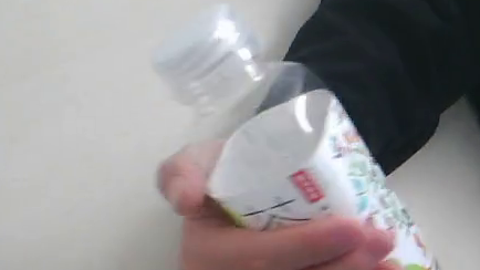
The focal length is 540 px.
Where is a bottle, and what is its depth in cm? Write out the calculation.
Location: (294, 164)
Edge pixels: (235, 222), (363, 142)
Size in pixels = sqrt((363 - 235)^2 + (222 - 142)^2) = 151 px
True size: about 5.7 cm
Depth = focal length * true size / size in pixels = 540 * 5.7 / 151 = 20.4 cm
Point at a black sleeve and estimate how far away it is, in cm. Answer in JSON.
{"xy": [400, 45], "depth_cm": 41.4}
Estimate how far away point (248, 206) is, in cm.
19.8
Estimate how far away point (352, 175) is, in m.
0.194
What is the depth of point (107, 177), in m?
0.361
